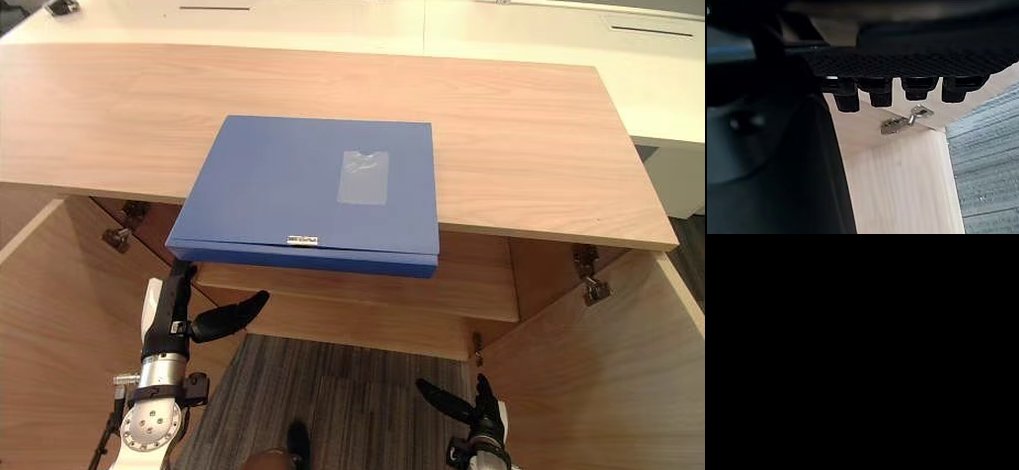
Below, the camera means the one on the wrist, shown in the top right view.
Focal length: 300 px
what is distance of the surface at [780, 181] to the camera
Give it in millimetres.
49 millimetres

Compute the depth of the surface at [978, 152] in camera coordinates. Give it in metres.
0.613 metres

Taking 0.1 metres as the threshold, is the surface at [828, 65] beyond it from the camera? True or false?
false

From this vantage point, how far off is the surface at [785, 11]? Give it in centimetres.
5.5 centimetres

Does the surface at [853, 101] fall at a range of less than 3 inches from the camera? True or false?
false

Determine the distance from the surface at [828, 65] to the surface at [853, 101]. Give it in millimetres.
58 millimetres

